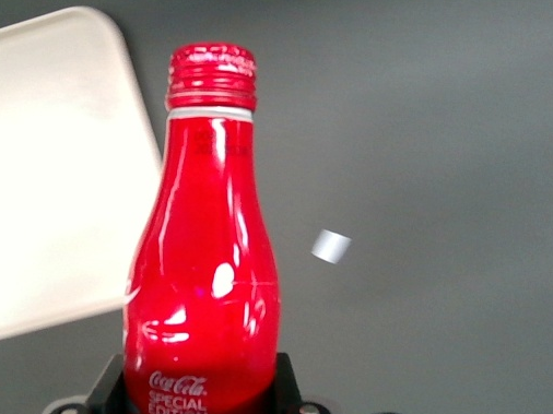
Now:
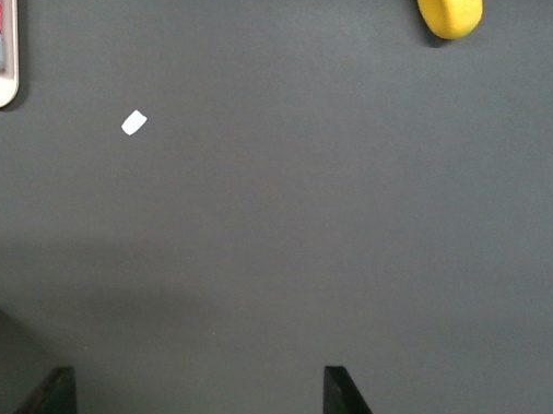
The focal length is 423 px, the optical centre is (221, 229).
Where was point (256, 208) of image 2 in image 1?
[501, 290]
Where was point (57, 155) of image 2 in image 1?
hidden
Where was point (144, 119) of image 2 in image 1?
[346, 240]
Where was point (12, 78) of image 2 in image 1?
hidden
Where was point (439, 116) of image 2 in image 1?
out of view
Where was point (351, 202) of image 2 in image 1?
out of view
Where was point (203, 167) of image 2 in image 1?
[430, 269]
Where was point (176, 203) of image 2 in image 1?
[407, 318]
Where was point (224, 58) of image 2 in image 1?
[426, 140]
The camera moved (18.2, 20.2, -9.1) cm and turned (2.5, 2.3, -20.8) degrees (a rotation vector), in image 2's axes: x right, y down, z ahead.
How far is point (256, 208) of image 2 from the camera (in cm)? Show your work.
Same point in image 1: (501, 290)
Lens distortion: small
Without the rotation = (501, 290) rotated by (-2.5, -2.3, 20.8) degrees = (438, 399)
Shift in y = 399 − 208 = 191 px
Pixels from centre = 399 − 229 = 170 px
Depth = (focal length × move down − pixels from centre × move ahead) / shift = (423 × 20.2 − 170 × (-9.1)) / 191 = (8544.6 − (-1547)) / 191 = 10091.6 / 191 = 52.8 cm
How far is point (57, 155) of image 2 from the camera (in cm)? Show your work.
Same point in image 1: hidden, so can't triangulate
Depth ≈ 51.5 cm
